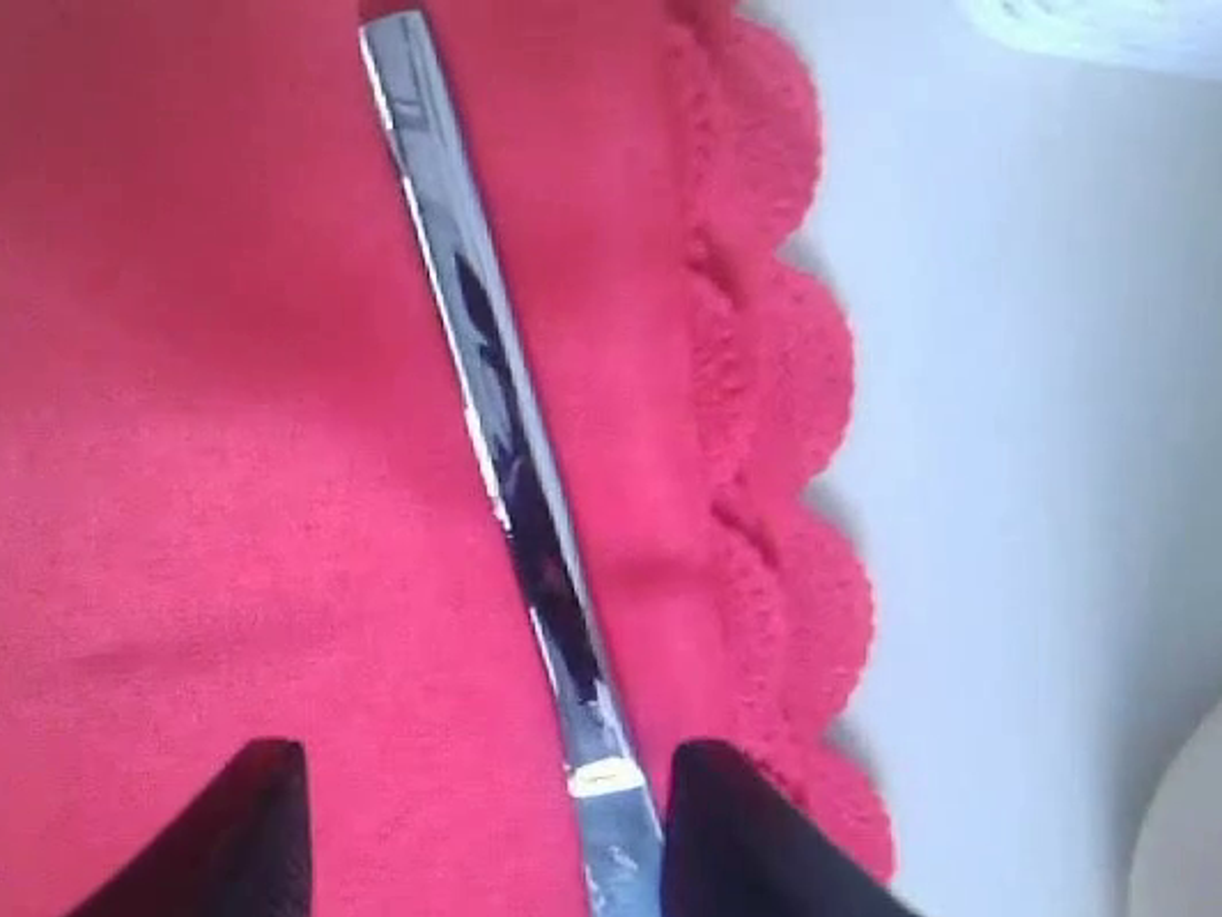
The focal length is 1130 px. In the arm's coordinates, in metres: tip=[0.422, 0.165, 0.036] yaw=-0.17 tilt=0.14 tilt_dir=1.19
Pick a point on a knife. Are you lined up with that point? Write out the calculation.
Knife: at (520, 497)
Going straight down, the gripper lands at: (477, 661)
Gap right in the picture ≈ 0.006 m
Gap up in the picture ≈ 0.024 m
Picture right, in the arm's axes = (cos(yaw), sin(yaw)) = (cos(-0.17), sin(-0.17)) = (0.986, -0.169)
Picture up, in the arm's axes = (-sin(yaw), cos(yaw)) = (0.169, 0.986)
Move = gap right * picture right + gap up * picture up = 0.006 * (0.986, -0.169) + 0.024 * (0.169, 0.986) = (0.010, 0.023) m
Goal = tip + move = (0.422, 0.165) + (0.010, 0.023) = (0.432, 0.188) m
Distance to move = sqrt(0.010^2 + 0.023^2) = 0.025 m
Lined up (within 0.02 m)? 0.025 >= 0.02, so no
